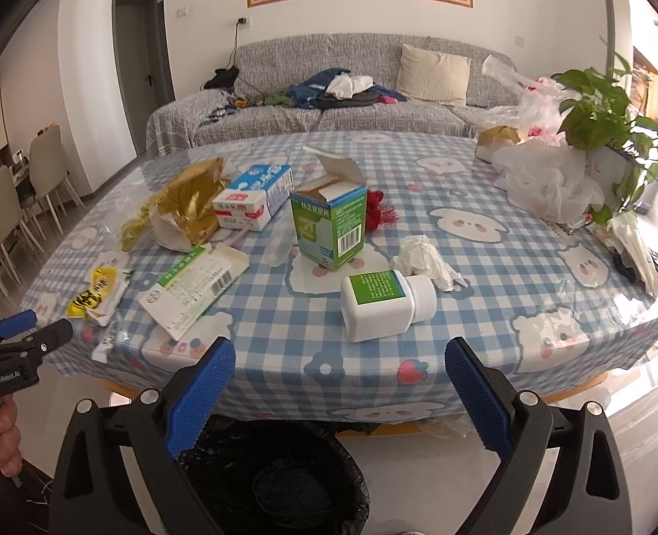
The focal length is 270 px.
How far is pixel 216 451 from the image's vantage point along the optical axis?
33.5 centimetres

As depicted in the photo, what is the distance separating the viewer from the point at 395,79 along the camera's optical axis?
1321mm

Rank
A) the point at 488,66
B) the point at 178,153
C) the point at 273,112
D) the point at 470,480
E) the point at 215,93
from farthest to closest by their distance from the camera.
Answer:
the point at 215,93
the point at 273,112
the point at 178,153
the point at 470,480
the point at 488,66

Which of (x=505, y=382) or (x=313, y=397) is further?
(x=313, y=397)

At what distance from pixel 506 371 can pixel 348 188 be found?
0.707 feet

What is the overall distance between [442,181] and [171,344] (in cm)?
43.5

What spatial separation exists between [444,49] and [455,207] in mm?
1672

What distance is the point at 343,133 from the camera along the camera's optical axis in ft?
2.006

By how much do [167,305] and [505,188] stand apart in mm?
507

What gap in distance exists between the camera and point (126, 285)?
0.271 m

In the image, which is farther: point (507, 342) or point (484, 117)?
point (484, 117)

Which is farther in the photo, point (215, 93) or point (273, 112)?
point (215, 93)

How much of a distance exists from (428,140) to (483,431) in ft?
2.113

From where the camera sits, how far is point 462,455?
465 millimetres

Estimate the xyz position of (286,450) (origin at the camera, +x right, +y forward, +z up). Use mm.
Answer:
(-91, 453, -371)

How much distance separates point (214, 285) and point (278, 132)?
1.044 meters

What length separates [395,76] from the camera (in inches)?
51.64

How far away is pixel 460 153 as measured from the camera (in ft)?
1.668

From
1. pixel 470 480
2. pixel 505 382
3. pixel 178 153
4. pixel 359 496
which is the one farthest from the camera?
pixel 178 153

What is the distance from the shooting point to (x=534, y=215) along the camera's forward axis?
326mm

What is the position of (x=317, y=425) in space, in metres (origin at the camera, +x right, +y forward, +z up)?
(-0.018, 0.331, -0.221)

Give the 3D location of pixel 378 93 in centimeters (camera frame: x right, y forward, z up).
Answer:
(24.7, 117.8, 91.0)

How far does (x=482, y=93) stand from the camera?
1273 mm
